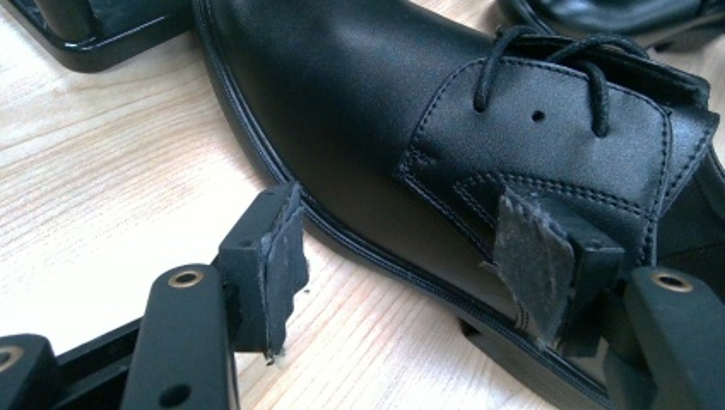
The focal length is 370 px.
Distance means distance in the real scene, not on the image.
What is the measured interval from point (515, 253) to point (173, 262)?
0.406ft

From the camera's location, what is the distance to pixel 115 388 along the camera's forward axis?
61 millimetres

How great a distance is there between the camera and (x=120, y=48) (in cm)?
16.1

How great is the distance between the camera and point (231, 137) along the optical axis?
171 millimetres

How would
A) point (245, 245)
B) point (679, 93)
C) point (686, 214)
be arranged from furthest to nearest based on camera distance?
point (686, 214) → point (679, 93) → point (245, 245)

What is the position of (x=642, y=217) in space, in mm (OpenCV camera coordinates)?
(74, 3, 98)

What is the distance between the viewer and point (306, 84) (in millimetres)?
140

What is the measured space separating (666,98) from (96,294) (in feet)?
0.643

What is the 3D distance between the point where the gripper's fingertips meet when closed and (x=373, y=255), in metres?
0.048

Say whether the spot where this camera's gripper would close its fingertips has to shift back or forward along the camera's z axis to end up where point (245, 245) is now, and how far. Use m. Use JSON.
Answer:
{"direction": "back", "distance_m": 0.037}

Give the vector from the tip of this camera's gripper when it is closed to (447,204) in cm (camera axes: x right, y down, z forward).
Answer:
(1.8, -0.2, 1.0)

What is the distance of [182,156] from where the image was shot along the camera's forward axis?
0.160m

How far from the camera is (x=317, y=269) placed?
0.530 feet

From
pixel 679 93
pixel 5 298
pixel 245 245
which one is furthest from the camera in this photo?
pixel 5 298

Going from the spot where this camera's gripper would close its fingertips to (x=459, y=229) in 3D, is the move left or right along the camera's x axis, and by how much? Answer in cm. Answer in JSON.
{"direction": "right", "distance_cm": 2.2}

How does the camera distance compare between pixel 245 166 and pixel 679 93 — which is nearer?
pixel 679 93

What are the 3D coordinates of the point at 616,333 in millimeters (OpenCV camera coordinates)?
(47, 24, 69)

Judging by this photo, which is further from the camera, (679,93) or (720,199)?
(720,199)

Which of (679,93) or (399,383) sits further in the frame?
(399,383)

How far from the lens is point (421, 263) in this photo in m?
0.145

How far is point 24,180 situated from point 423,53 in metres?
0.154

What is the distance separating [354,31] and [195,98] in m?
0.084

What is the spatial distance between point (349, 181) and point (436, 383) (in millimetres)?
96

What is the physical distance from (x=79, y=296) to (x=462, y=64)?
0.510 feet

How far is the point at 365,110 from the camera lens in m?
0.131

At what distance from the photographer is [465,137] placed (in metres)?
0.117

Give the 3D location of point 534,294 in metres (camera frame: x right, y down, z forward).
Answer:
(0.039, 0.020, 0.084)
